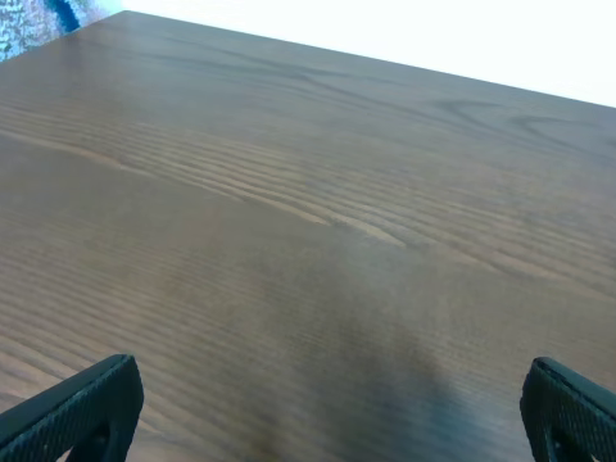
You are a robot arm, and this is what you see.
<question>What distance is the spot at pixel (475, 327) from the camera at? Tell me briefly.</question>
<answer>The spot at pixel (475, 327) is at a depth of 0.27 m.</answer>
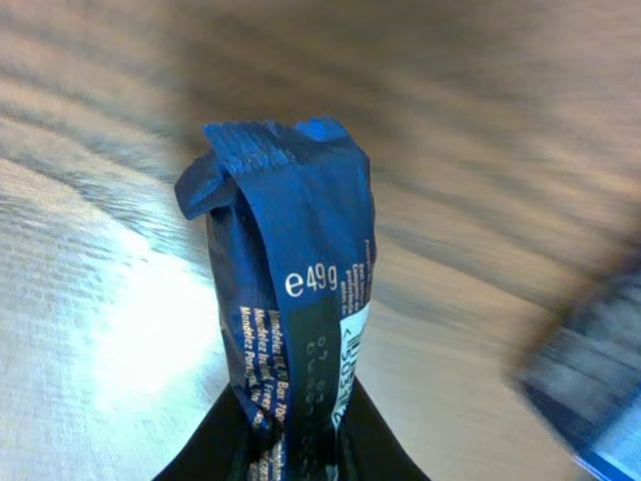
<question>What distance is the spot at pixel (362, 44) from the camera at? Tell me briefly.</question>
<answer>The spot at pixel (362, 44) is at a depth of 0.12 m.</answer>
